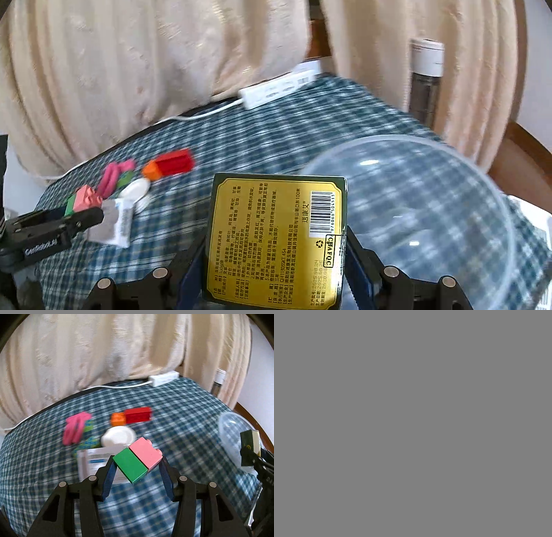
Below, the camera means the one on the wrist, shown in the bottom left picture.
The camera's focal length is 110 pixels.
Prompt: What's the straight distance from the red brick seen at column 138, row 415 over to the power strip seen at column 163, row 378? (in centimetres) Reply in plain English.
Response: Around 26.4 cm.

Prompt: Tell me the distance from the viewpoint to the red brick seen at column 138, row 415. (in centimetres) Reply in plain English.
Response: It's about 25.5 cm away.

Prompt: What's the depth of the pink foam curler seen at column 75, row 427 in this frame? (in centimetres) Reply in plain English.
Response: About 22.2 cm.

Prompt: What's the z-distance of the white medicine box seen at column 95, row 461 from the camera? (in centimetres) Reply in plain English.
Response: Close to 15.8 cm.

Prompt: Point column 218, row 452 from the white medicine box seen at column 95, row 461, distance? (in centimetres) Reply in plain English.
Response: Around 26.5 cm.

